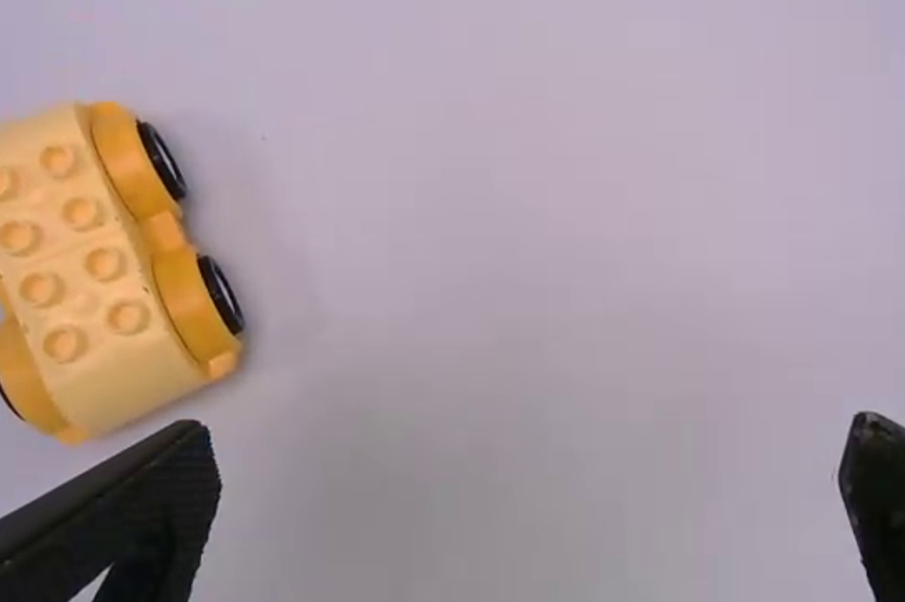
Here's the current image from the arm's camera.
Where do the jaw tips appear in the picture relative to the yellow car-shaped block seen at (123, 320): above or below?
In the picture, the jaw tips are below the yellow car-shaped block seen at (123, 320).
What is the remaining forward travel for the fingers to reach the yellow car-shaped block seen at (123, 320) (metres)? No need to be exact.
0.07 metres.
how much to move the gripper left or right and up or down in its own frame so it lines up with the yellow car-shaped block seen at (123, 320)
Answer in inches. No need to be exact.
4 inches left, then 1 inch down.
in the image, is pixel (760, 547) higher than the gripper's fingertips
No.
